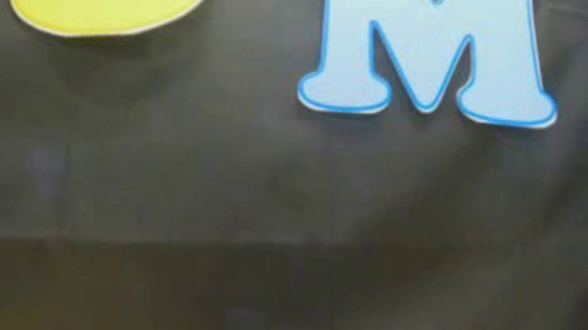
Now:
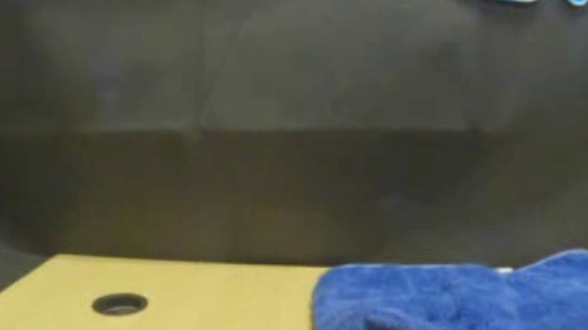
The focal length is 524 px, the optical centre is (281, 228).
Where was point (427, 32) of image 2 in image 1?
[273, 147]
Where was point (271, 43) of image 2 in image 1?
[128, 159]
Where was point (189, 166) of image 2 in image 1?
[56, 268]
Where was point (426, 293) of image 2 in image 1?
out of view
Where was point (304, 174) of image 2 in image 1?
[154, 279]
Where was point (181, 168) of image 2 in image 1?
[49, 269]
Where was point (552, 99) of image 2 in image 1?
[397, 206]
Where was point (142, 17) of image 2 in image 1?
[21, 132]
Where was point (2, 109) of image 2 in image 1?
out of view
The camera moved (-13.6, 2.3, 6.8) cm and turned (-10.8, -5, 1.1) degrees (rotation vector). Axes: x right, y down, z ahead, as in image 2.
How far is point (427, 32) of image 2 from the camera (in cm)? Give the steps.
Same point in image 1: (273, 147)
Lens distortion: too large to triangulate
Depth ≈ 58.3 cm
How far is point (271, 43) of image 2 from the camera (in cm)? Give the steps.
Same point in image 1: (128, 159)
Lens distortion: too large to triangulate
Depth ≈ 58.6 cm
